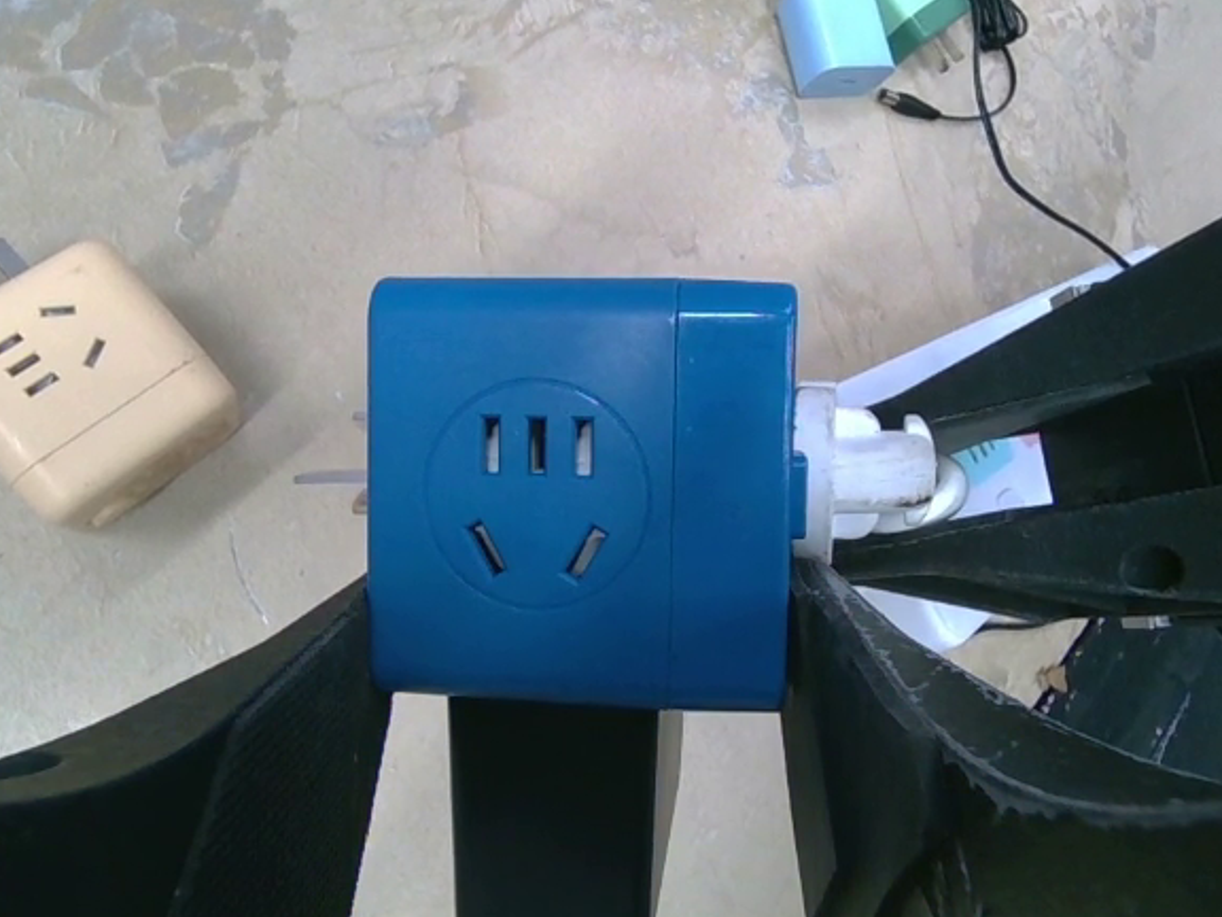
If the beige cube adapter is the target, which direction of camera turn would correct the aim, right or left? left
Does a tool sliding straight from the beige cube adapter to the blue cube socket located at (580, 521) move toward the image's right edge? yes
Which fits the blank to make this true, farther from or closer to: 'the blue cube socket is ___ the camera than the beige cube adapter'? closer to
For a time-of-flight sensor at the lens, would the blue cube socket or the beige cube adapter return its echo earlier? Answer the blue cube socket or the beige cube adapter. the blue cube socket
